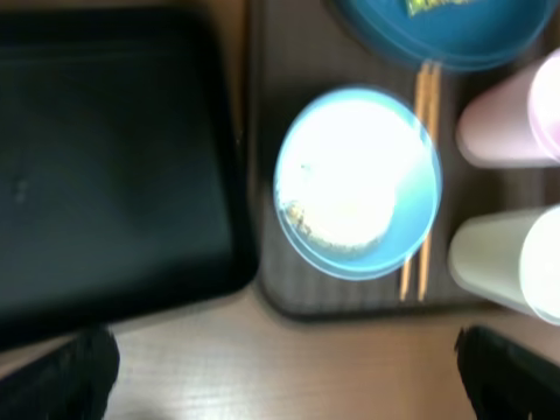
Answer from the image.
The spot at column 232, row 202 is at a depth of 0.269 meters.
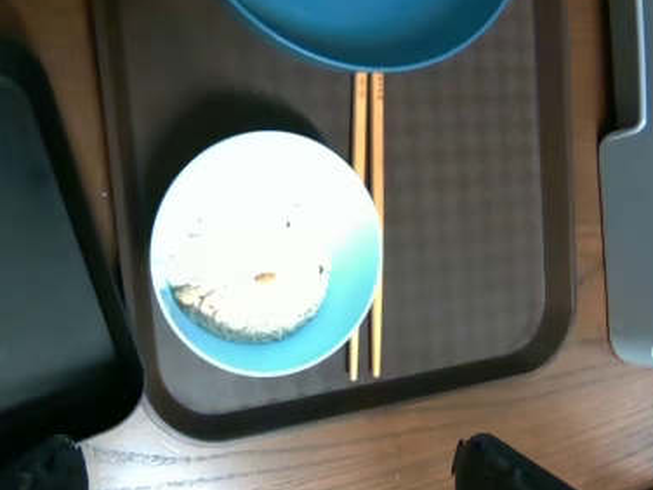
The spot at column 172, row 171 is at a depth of 0.301 meters.
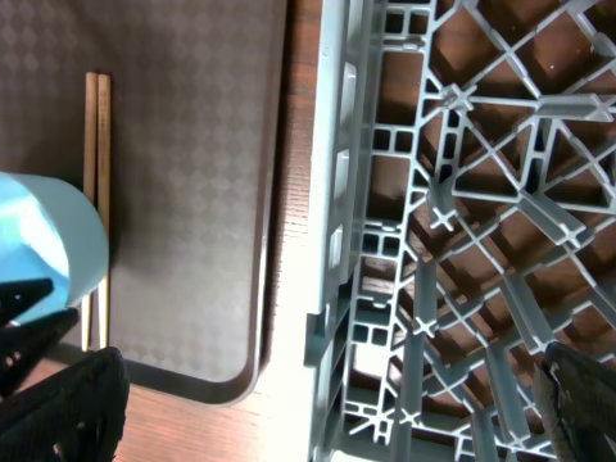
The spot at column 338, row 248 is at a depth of 0.222 meters.
